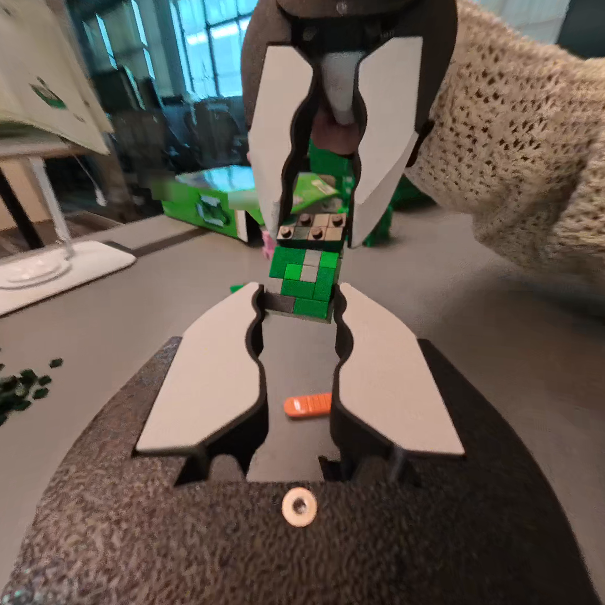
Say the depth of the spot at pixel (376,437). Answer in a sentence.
The spot at pixel (376,437) lies at roughly 65mm from the camera.

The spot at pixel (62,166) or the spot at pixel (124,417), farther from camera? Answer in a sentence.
In terms of distance to the camera, between the spot at pixel (62,166) and the spot at pixel (124,417) the larger belongs to the spot at pixel (62,166).

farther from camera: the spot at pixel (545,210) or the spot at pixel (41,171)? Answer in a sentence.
Of the two, the spot at pixel (545,210) and the spot at pixel (41,171), the farther is the spot at pixel (41,171).

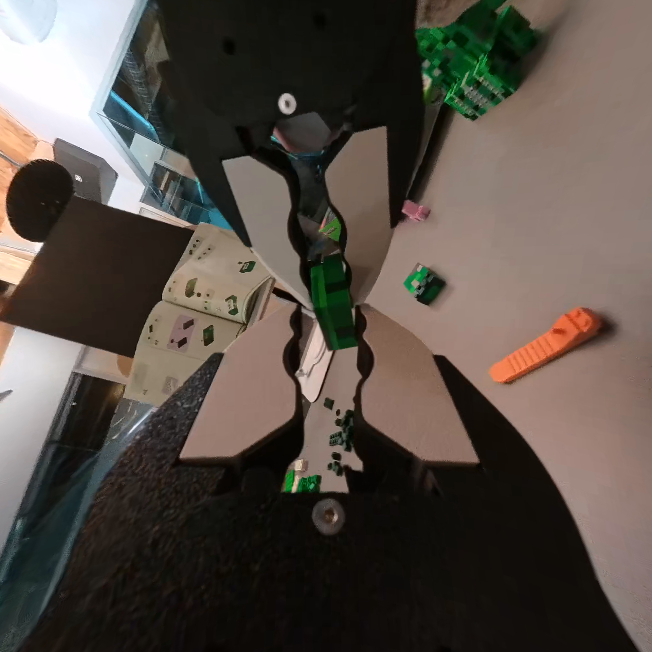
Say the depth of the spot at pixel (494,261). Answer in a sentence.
The spot at pixel (494,261) lies at roughly 254mm from the camera.

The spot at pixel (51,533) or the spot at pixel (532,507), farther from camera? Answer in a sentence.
In terms of distance to the camera, between the spot at pixel (51,533) and the spot at pixel (532,507) the larger belongs to the spot at pixel (51,533).

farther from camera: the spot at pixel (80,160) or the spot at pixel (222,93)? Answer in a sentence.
Of the two, the spot at pixel (80,160) and the spot at pixel (222,93), the farther is the spot at pixel (80,160).

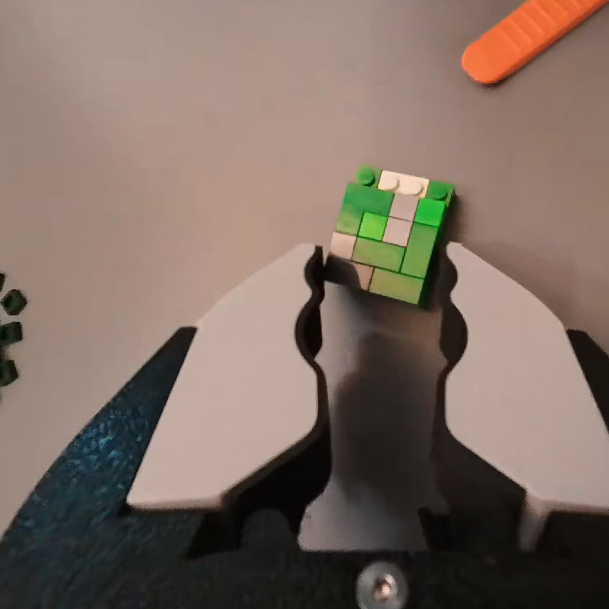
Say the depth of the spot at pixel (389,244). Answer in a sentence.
The spot at pixel (389,244) lies at roughly 131mm from the camera.

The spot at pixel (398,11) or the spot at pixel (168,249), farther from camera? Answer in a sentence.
In terms of distance to the camera, between the spot at pixel (398,11) and the spot at pixel (168,249) the larger belongs to the spot at pixel (168,249).

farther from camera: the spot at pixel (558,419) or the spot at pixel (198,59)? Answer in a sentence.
Of the two, the spot at pixel (558,419) and the spot at pixel (198,59), the farther is the spot at pixel (198,59).

